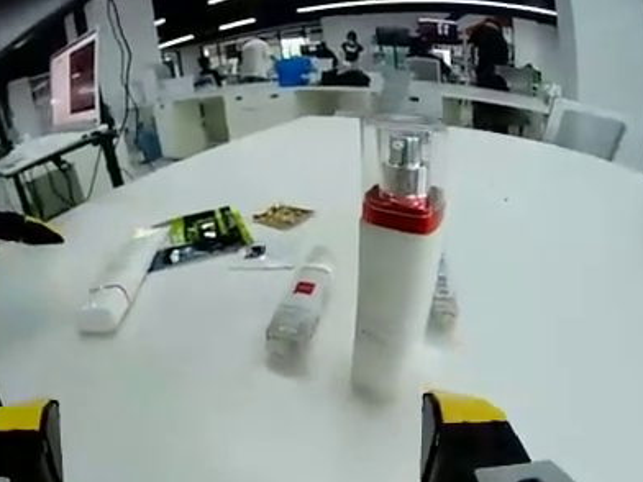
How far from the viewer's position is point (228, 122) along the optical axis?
300.9 cm

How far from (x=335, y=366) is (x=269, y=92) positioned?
2.805 metres

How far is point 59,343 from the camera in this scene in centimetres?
24.1

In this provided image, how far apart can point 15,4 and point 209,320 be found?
972 mm

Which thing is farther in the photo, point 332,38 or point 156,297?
point 332,38

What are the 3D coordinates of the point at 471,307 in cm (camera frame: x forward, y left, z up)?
(28.7, -13.7, -5.7)

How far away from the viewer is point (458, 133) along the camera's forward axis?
3.045 ft

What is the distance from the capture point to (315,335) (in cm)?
26.6

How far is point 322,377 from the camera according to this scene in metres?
0.228

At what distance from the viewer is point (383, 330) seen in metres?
0.183

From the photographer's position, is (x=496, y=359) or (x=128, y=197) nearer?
(x=496, y=359)

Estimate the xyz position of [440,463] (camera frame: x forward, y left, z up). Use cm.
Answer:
(7.0, -3.3, -5.4)

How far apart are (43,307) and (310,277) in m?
0.296

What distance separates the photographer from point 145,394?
20.6 centimetres

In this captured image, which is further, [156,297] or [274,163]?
[274,163]

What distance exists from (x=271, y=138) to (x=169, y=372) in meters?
0.805

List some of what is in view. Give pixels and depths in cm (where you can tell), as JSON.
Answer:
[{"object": "spray bottle", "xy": [396, 266], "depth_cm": 16.2}, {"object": "white bench", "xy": [573, 350]}]

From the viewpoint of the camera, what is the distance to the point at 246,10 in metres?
4.849
